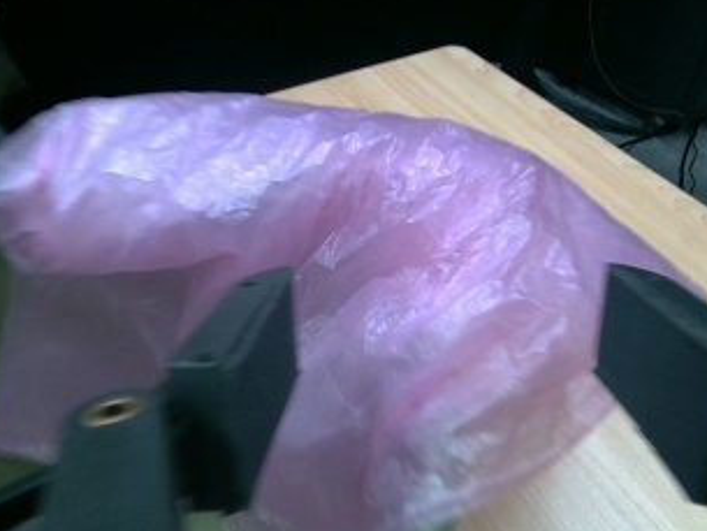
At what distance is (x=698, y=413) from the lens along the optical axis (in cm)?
6.7

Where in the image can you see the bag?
[378, 251]

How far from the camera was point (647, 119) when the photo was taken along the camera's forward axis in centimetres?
154.5

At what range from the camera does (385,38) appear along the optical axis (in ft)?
4.230

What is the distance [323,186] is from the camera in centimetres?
15.5

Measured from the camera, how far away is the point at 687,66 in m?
1.385

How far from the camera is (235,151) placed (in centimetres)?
16.6

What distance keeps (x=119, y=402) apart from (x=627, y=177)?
0.504 meters

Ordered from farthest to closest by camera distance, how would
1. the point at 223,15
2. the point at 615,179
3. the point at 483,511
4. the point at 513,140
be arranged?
the point at 223,15 → the point at 513,140 → the point at 615,179 → the point at 483,511

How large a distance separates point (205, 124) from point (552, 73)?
171.9 centimetres

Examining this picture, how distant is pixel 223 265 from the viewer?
15.3 cm

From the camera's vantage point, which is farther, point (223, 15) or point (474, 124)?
point (223, 15)

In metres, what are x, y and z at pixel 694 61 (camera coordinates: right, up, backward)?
(0.995, 0.598, -1.366)

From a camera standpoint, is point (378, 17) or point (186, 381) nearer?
point (186, 381)

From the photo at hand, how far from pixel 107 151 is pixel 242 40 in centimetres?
104.2

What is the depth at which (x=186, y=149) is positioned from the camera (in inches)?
6.63

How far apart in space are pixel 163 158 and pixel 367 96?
46.7 centimetres

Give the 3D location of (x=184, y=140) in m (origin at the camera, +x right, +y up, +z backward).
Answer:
(-0.055, 0.041, -0.170)
